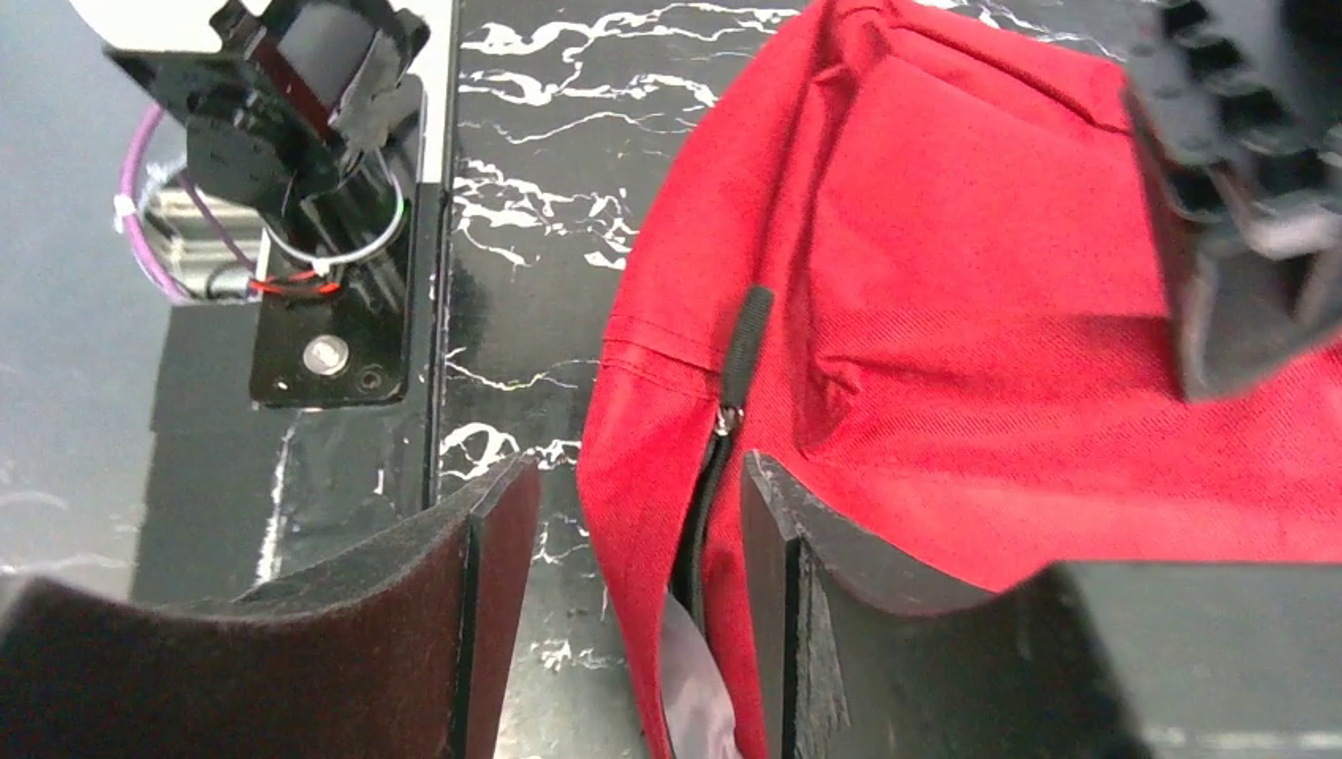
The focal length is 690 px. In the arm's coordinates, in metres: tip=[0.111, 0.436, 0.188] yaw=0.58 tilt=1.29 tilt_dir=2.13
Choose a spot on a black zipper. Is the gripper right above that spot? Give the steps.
Black zipper: pixel (747, 332)
Going straight down, the gripper lands at: (625, 553)
Error right in the image ≈ 0.043 m
Error up in the image ≈ 0.075 m
Image right, in the arm's axes = (cos(yaw), sin(yaw)) = (cos(0.58), sin(0.58)) = (0.836, 0.548)
Image up, in the arm's axes = (-sin(yaw), cos(yaw)) = (-0.548, 0.836)
Move = error right × image right + error up × image up = 0.043 × (0.836, 0.548) + 0.075 × (-0.548, 0.836) = (-0.005, 0.086) m
New position = tip + move = (0.111, 0.436) + (-0.005, 0.086) = (0.106, 0.522) m
Length of the move = √((-0.005)² + 0.086²) = 0.086 m
Lined up (within 0.02 m)? 0.086 ≥ 0.02, so no
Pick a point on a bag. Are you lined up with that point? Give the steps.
Bag: pixel (901, 190)
Going straight down, the gripper lands at: (625, 553)
Error right in the image ≈ 0.109 m
Error up in the image ≈ 0.139 m
Image right, in the arm's axes = (cos(yaw), sin(yaw)) = (cos(0.58), sin(0.58)) = (0.836, 0.548)
Image up, in the arm's axes = (-sin(yaw), cos(yaw)) = (-0.548, 0.836)
Move = error right × image right + error up × image up = 0.109 × (0.836, 0.548) + 0.139 × (-0.548, 0.836) = (0.015, 0.176) m
New position = tip + move = (0.111, 0.436) + (0.015, 0.176) = (0.126, 0.612) m
Length of the move = √(0.015² + 0.176²) = 0.177 m
Lined up (within 0.02 m)? 0.177 ≥ 0.02, so no
